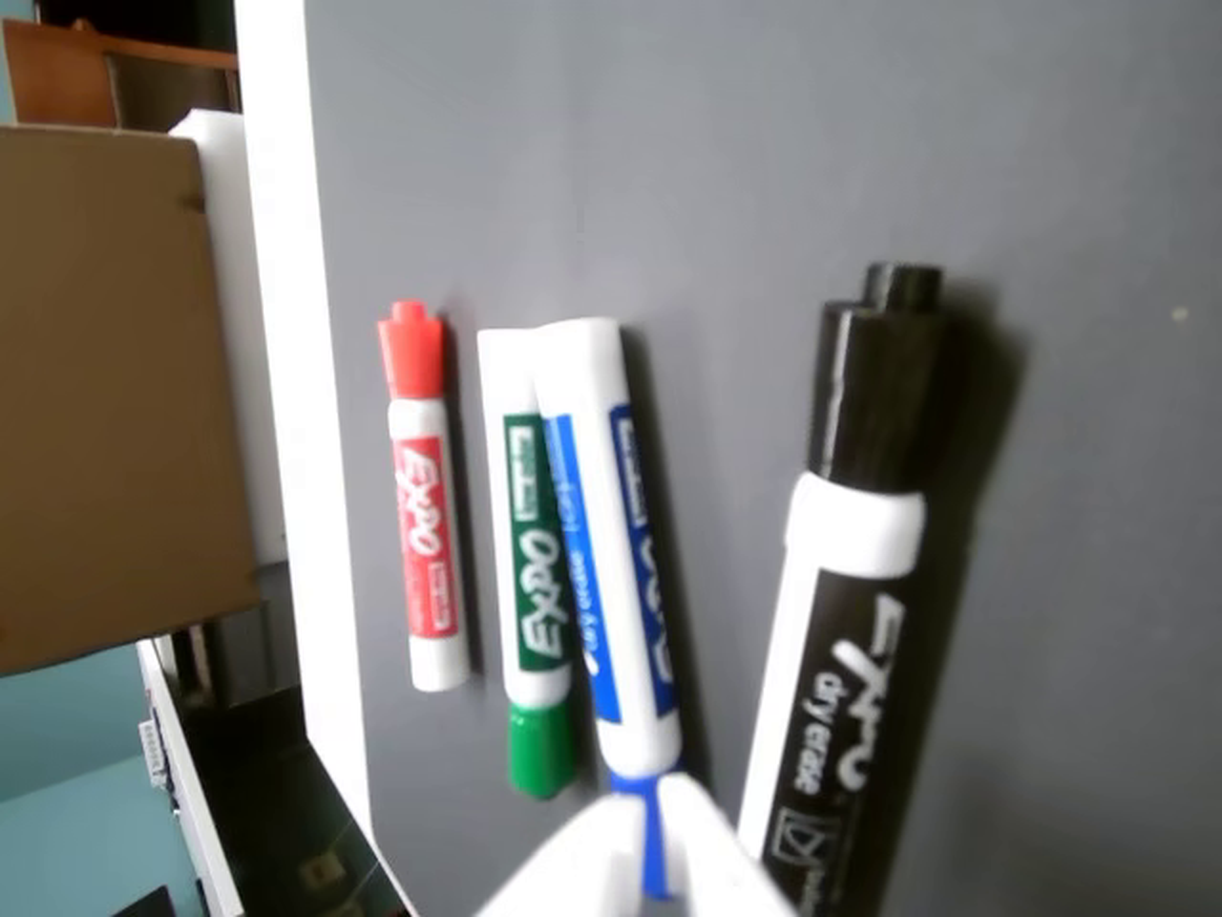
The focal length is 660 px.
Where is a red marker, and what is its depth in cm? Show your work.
Pixel: (424, 516)
Opposite edges: (409, 303), (442, 690)
Apparent span = √((442 − 409)² + (690 − 303)²) = 388 px
True span ≈ 12.5 cm
Depth = focal length × true span ÷ apparent span = 660 × 12.5 ÷ 388 = 21.3 cm
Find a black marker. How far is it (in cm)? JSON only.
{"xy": [854, 612], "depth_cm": 9.0}
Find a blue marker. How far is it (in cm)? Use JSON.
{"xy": [615, 553], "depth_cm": 13.4}
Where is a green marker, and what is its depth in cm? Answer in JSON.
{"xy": [526, 593], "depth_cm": 16.3}
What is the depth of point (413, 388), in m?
0.206
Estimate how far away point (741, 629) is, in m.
0.129
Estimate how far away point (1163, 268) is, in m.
0.071
